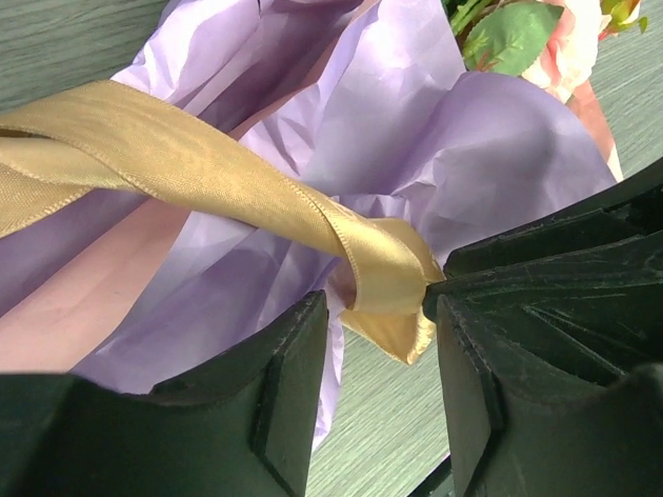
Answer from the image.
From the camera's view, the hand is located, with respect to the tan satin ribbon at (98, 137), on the right.
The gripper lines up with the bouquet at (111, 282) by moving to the left.
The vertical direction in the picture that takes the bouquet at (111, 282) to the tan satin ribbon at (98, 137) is up.
